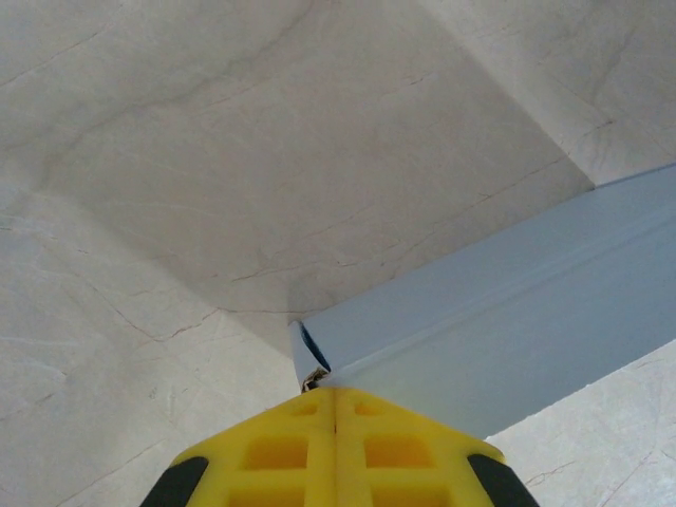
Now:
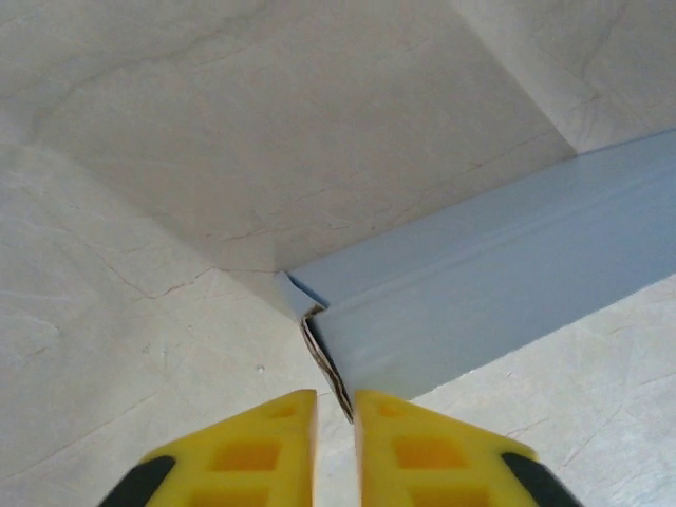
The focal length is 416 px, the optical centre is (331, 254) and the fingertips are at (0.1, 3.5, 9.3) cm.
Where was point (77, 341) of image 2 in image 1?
[84, 387]
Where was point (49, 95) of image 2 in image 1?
[58, 142]
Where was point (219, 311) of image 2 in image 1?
[226, 353]
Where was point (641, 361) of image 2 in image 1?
[673, 397]
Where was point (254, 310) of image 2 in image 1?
[261, 351]
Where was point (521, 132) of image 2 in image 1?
[532, 161]
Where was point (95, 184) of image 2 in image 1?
[103, 228]
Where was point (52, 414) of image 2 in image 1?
[58, 463]
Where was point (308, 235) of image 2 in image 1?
[316, 273]
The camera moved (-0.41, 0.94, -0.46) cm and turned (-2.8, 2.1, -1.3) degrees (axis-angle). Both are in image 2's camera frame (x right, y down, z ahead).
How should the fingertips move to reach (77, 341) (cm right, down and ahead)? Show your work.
Match in image 1: (84, 387)
Lens distortion: small
Without the rotation = (84, 387) rotated by (2.8, -2.1, 1.3) degrees = (64, 362)
Shift in y = 362 - 341 = 21 px
Pixels from centre = 362 - 254 = 108 px
Depth = (focal length * move down - pixels from centre * move ahead) / shift = (416 * 0.94 - 108 * (-0.46)) / 21 = (391.04 - (-49.68)) / 21 = 440.72 / 21 = 21.0 cm
Right of the camera ~ -13.0 cm
Down from the camera ~ 4.4 cm
Offset = (right, down, depth) - fingertips = (-13.0, 4.4, 21.0) - (0.1, 3.5, 9.3) = (-13.1, 0.9, 11.7) cm
Would the fingertips close on that exact spot? no
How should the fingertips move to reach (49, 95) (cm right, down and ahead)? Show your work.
Match in image 1: (58, 142)
Lens distortion: small
Without the rotation = (58, 142) rotated by (2.8, -2.1, 1.3) degrees = (34, 110)
Shift in x = 34 - 49 = -15 px
Pixels from centre = 34 - 331 = -297 px
Depth = (focal length * move right - pixels from centre * move ahead) / shift = (416 * (-0.41) - (-297) * (-0.46)) / (-15) = (-170.56 - 136.62) / (-15) = -307.18 / (-15) = 20.5 cm
Right of the camera ~ -14.1 cm
Down from the camera ~ -8.0 cm
Offset = (right, down, depth) - fingertips = (-14.1, -8.0, 20.5) - (0.1, 3.5, 9.3) = (-14.2, -11.5, 11.2) cm
Would the fingertips close on that exact spot? no
